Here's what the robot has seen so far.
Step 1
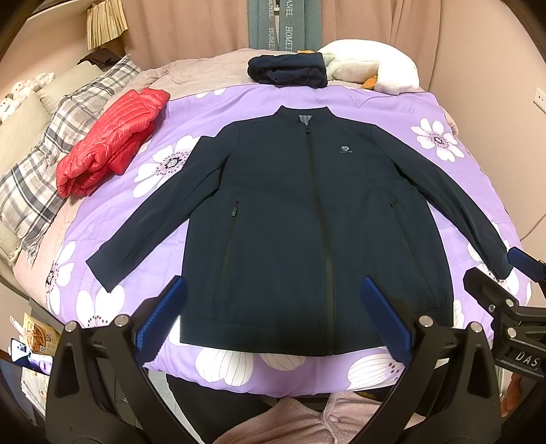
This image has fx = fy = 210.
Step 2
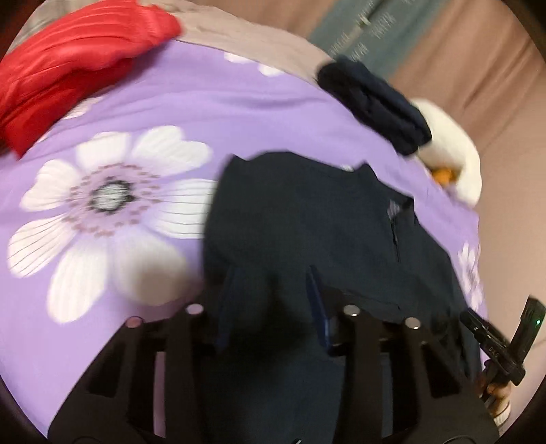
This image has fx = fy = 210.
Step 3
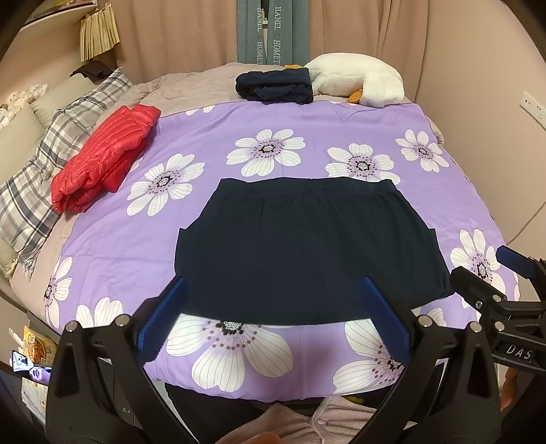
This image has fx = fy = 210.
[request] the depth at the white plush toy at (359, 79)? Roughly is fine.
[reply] approximately 71 cm
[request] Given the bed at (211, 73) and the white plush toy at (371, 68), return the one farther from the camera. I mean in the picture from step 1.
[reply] the bed
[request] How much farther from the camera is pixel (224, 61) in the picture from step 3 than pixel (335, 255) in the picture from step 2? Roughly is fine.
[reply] 90 cm
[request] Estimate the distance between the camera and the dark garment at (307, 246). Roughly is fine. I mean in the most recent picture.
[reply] approximately 40 cm
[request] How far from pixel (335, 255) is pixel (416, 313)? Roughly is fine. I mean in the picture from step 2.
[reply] approximately 17 cm
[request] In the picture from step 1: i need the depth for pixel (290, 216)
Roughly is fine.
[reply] approximately 40 cm
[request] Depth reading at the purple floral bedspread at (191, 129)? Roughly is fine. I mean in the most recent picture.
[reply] approximately 73 cm
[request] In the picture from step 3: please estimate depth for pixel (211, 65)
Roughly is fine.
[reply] approximately 115 cm
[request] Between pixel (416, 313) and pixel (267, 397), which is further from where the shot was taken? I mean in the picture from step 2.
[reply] pixel (416, 313)
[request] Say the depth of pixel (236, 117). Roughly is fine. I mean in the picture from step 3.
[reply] approximately 74 cm
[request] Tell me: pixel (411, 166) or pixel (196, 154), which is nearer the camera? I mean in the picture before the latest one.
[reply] pixel (196, 154)
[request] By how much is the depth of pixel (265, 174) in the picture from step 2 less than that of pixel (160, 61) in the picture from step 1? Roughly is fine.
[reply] 83 cm
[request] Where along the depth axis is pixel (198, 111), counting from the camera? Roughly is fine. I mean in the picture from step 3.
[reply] approximately 74 cm
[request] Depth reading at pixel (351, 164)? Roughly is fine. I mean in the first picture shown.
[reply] approximately 47 cm
